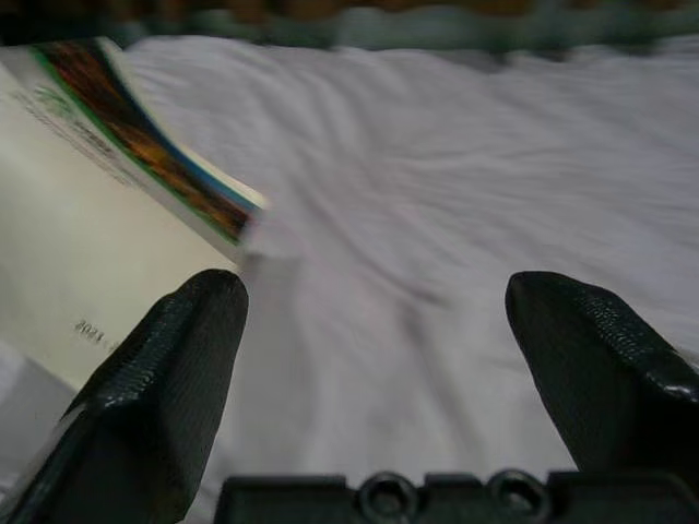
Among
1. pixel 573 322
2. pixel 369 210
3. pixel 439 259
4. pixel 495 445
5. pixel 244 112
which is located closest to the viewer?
pixel 573 322

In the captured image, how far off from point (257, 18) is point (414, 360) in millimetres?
873

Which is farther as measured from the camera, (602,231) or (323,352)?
(602,231)

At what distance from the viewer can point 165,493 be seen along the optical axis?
65 mm

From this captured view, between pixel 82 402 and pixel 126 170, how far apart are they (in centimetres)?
28.0

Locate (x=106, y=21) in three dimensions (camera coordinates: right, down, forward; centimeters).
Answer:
(-58.7, -57.4, 106.2)

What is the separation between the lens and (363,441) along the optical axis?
31.7 centimetres

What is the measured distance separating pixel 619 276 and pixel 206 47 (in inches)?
36.88

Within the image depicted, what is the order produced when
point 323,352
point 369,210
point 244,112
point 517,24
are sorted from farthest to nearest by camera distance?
point 517,24 → point 244,112 → point 369,210 → point 323,352

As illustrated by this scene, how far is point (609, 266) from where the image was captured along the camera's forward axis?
43.5cm

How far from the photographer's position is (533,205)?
52.7cm

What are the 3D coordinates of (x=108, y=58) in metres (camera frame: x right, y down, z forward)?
(-0.185, -0.154, 0.337)

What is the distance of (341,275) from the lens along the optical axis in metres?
0.45

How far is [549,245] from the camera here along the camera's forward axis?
469mm

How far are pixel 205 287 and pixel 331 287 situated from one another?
0.36 metres

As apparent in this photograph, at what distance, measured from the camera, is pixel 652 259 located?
438mm

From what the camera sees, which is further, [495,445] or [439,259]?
[439,259]

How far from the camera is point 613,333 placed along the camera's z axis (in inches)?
2.70

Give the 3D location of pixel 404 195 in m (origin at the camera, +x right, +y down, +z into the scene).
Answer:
(0.071, -0.079, 0.560)

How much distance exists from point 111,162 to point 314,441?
9.54 inches

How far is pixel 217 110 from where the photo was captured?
772 millimetres

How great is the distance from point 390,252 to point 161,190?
243 mm

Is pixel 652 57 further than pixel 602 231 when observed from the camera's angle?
Yes
